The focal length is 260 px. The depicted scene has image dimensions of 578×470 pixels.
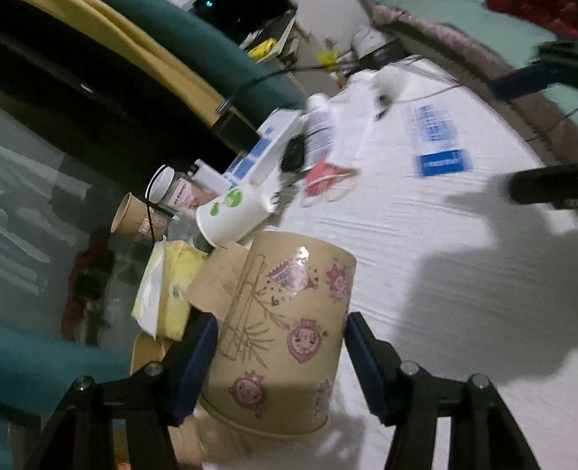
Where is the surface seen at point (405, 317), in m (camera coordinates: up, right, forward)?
(-0.066, 0.096, 0.190)

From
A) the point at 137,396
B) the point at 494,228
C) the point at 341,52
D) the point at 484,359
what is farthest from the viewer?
the point at 341,52

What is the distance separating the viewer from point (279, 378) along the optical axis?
0.292 feet

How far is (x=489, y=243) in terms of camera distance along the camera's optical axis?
16.7cm

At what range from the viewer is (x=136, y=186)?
2.891 ft

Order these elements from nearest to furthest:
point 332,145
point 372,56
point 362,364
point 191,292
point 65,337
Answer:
point 362,364 < point 191,292 < point 332,145 < point 65,337 < point 372,56

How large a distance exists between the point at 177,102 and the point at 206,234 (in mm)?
607

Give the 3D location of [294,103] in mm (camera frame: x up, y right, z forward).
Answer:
(481, 24, 856)

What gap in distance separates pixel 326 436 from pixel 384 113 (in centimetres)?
36.5

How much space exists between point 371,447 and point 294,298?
0.169 m

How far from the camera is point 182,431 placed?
20.1 centimetres

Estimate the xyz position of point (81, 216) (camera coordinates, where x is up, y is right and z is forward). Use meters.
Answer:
(0.084, -0.768, 0.732)

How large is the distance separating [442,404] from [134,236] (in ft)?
1.444

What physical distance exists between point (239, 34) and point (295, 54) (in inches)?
20.58

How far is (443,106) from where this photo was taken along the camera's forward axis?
0.789 feet

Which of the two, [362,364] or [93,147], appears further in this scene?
[93,147]

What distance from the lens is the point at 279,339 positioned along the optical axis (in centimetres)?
9.5

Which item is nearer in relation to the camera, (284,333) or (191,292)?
(284,333)

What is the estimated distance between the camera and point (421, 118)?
254 millimetres

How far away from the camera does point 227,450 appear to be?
163 millimetres

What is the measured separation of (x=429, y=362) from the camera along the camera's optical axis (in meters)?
0.161

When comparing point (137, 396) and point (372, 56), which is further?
point (372, 56)

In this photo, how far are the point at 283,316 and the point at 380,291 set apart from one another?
142mm
